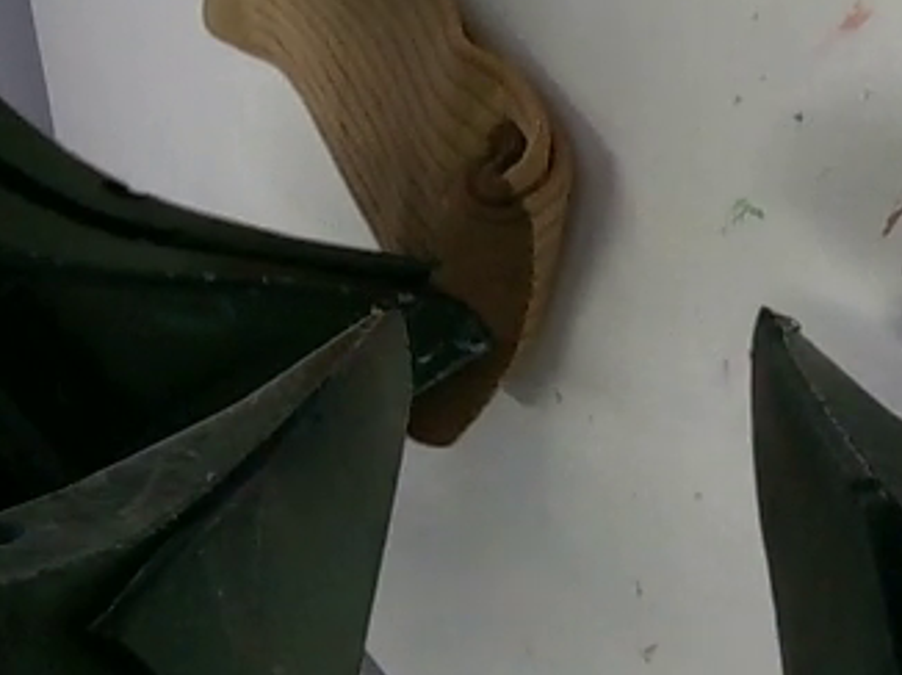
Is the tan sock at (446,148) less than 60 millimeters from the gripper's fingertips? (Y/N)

N.

